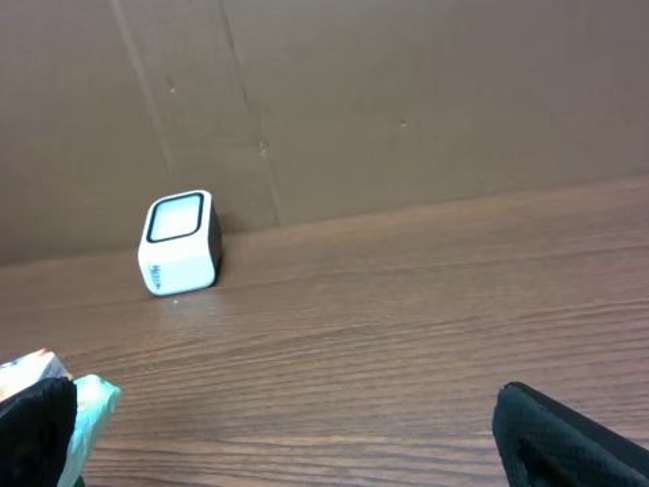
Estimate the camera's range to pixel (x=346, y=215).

638 millimeters

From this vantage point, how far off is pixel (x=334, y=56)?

540 millimeters

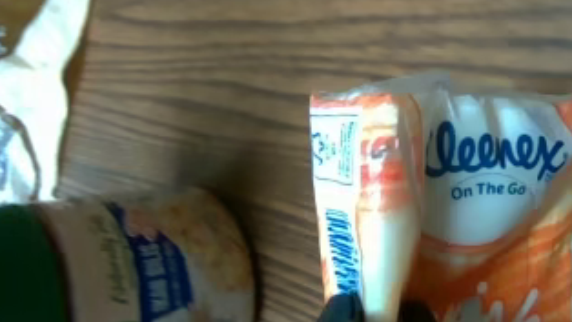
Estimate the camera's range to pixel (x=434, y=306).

97 millimeters

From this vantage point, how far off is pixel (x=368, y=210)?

84 millimeters

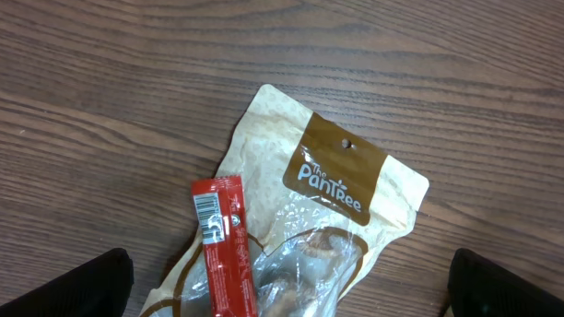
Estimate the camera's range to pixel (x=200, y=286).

197 millimeters

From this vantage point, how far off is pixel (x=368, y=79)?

234 millimeters

